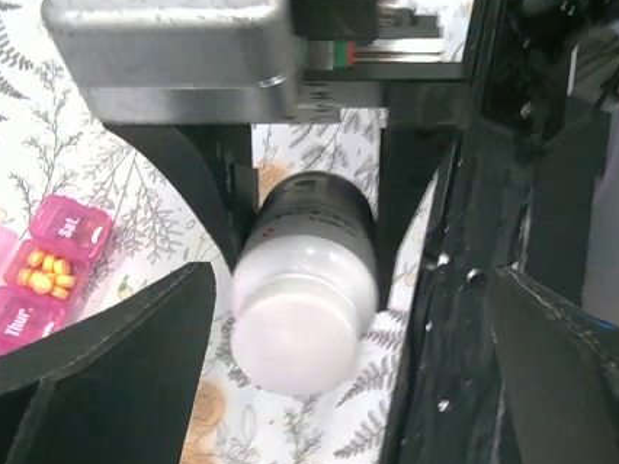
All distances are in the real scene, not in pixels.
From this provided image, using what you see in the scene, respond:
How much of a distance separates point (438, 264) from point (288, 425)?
14.8 cm

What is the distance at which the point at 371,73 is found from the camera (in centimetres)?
14.5

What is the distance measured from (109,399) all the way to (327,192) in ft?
0.46

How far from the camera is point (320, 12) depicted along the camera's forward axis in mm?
93

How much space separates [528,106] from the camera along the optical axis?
440mm

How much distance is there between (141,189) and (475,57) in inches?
10.82

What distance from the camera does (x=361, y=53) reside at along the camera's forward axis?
14.7cm

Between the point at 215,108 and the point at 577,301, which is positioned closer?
the point at 215,108

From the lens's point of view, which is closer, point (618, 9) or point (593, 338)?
point (593, 338)

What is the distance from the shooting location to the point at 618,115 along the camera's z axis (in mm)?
463

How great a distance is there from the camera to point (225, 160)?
0.20m

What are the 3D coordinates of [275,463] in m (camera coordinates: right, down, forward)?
(-0.020, 0.137, 0.346)

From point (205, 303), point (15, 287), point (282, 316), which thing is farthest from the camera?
point (15, 287)

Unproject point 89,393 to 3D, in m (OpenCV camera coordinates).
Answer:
(-0.031, 0.022, 0.083)

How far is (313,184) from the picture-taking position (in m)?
0.23

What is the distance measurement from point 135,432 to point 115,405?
0.01m

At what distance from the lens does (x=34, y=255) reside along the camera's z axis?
0.34 m

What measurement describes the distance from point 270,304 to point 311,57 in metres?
0.07

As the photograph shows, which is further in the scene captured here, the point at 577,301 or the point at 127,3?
the point at 577,301

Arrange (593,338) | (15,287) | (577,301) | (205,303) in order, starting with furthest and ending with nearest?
1. (577,301)
2. (15,287)
3. (205,303)
4. (593,338)

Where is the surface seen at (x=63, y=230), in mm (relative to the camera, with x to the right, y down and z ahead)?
(-139, -1, 333)

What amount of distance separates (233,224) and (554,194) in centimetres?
31.1

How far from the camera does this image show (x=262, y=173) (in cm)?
38.9
